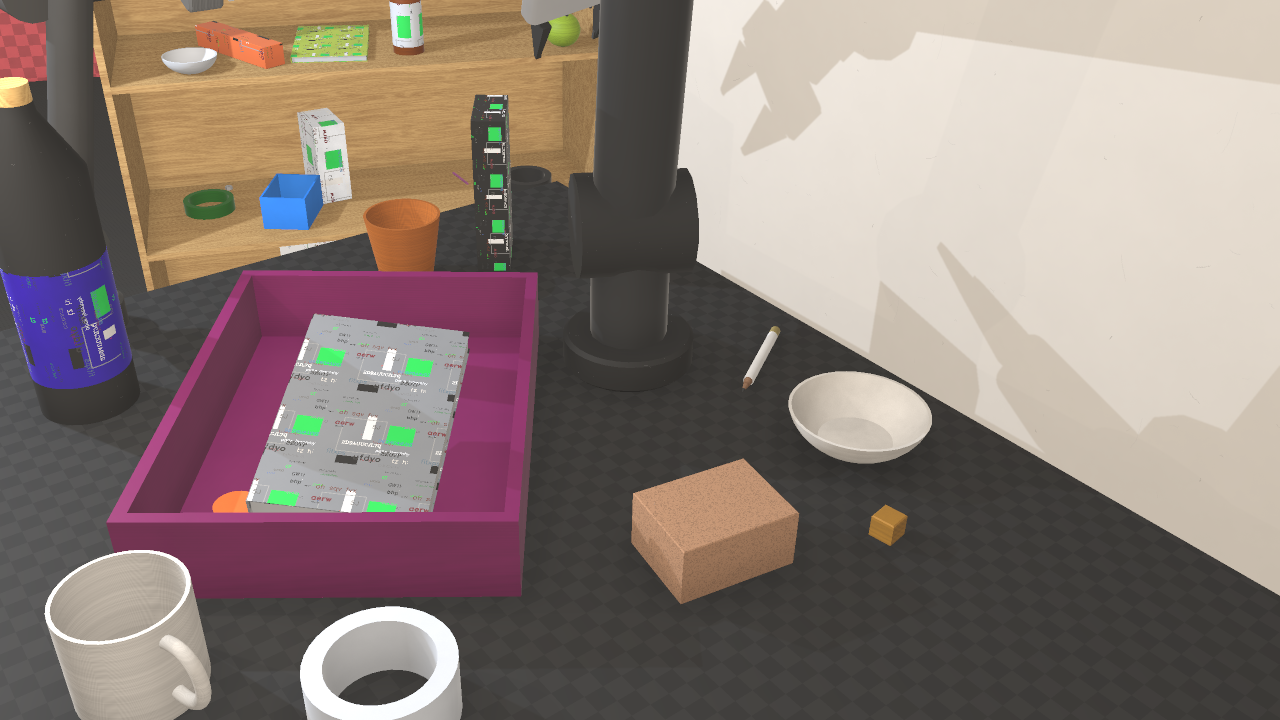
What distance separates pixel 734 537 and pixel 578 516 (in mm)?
157

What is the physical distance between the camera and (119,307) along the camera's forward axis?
42.26 inches

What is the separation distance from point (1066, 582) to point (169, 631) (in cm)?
67.3

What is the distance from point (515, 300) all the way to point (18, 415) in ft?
1.58

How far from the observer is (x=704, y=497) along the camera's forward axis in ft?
3.04

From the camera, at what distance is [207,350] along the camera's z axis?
105.3 cm

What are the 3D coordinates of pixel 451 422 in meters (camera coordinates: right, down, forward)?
(-0.164, 0.054, 1.007)

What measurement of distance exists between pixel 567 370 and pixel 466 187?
4.452ft

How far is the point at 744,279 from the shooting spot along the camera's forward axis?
166.7cm

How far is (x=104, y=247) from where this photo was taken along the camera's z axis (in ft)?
3.41

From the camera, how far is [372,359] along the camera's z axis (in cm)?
101.7

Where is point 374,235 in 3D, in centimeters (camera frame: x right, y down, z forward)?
(-29.4, -13.8, 128.5)

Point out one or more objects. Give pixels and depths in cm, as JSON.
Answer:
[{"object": "box", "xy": [713, 529], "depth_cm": 89.4}]

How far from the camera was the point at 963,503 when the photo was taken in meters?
1.02

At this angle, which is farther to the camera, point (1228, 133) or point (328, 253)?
point (328, 253)

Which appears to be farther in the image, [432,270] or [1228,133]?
[432,270]

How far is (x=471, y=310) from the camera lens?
3.968ft

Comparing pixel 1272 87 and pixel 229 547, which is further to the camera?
pixel 1272 87
